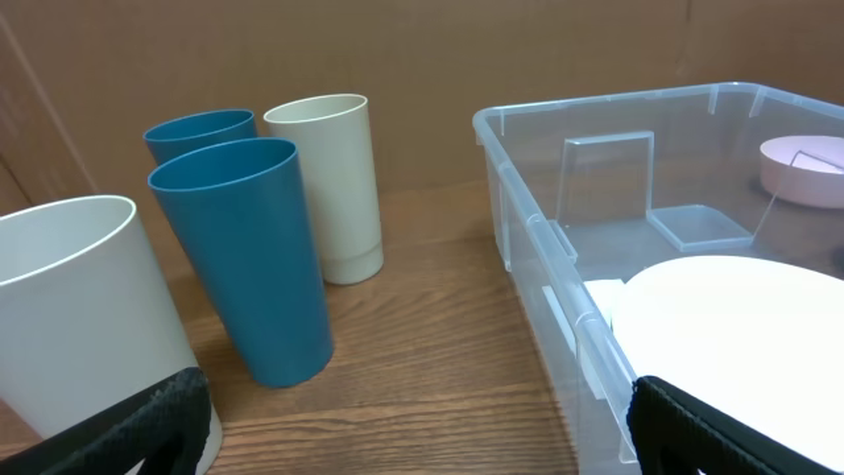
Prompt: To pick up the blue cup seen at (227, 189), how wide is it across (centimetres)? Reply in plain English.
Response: Maybe 7.4 cm.

